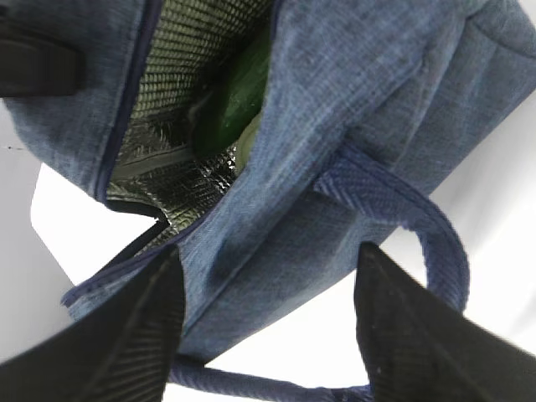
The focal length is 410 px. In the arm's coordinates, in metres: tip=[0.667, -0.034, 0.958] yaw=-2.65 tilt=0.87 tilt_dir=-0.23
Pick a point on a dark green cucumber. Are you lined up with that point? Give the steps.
Dark green cucumber: at (239, 93)
Spot straight below the gripper: (450, 248)
Offset right in the image ≈ -0.089 m
Offset up in the image ≈ 0.094 m
Image right, in the arm's axes = (cos(yaw), sin(yaw)) = (cos(-2.65), sin(-2.65)) = (-0.882, -0.472)
Image up, in the arm's axes = (-sin(yaw), cos(yaw)) = (0.472, -0.882)
Move = offset right × image right + offset up × image up = -0.089 × (-0.882, -0.472) + 0.094 × (0.472, -0.882) = (0.123, -0.041) m
New position = tip + move = (0.667, -0.034) + (0.123, -0.041) = (0.790, -0.075) m
Distance to move = √(0.123² + (-0.041)²) = 0.130 m
Lined up (within 0.02 m)? 0.130 ≥ 0.02, so no
